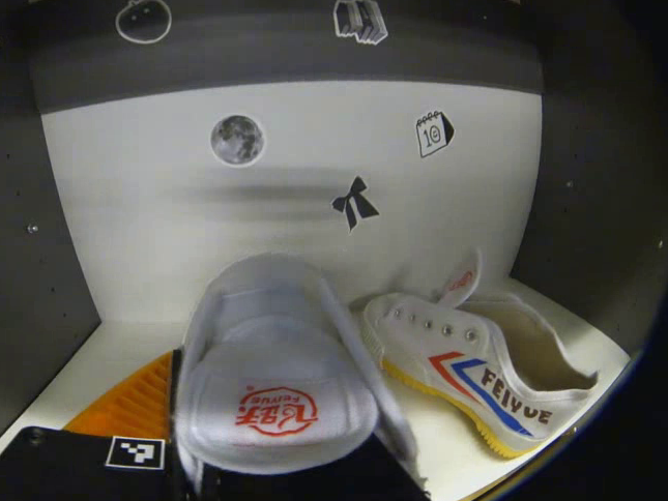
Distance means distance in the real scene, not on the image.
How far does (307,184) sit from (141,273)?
166 millimetres

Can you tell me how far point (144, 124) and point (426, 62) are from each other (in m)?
0.23

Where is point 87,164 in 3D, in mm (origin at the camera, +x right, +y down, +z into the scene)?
(-179, -72, 186)

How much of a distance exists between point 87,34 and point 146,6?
0.166ft

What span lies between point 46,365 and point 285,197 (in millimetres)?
241

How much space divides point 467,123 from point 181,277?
0.30 meters

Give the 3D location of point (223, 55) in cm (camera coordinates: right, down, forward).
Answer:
(-6.4, -15.1, 18.0)

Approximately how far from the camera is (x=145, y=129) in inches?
7.45

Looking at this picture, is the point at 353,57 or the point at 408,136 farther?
the point at 408,136

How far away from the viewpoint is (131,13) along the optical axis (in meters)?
0.14

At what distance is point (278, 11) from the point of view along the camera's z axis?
0.571 feet

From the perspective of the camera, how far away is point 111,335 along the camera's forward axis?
25.0 centimetres

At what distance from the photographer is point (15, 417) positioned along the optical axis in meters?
0.11

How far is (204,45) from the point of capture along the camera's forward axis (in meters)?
0.17

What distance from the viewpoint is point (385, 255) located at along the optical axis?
30.7cm

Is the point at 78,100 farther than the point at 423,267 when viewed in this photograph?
No

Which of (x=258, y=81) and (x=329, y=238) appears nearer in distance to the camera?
(x=258, y=81)

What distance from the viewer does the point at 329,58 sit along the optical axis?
20.3 centimetres

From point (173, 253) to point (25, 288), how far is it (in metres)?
0.12

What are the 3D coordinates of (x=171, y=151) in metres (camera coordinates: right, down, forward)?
(-0.113, -0.080, 0.204)

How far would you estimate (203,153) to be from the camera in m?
0.21
